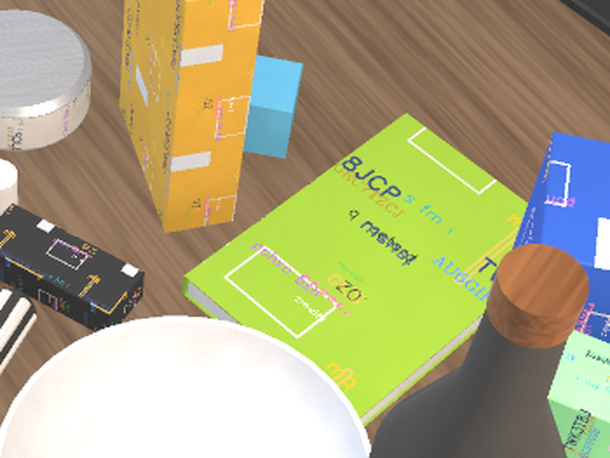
how far is it the box at (x=60, y=269) to the book at (x=370, y=263)
(Unit: cm) 16.6 centimetres
please estimate depth for the book at (x=370, y=263)
(Unit: cm) 91.4 centimetres
What's the distance from my viewpoint to pixel (x=401, y=168)? (Unit: cm) 96.1 centimetres
Find the distance between pixel (x=485, y=180) and pixel (x=44, y=79). (Unit: cm) 25.3 centimetres
please estimate depth for the box at (x=60, y=269)
(Unit: cm) 87.7 centimetres
distance camera pixel (x=544, y=216)
(Unit: cm) 69.6 centimetres
Which is nearer in depth, pixel (x=485, y=180) or pixel (x=307, y=392)? pixel (x=307, y=392)
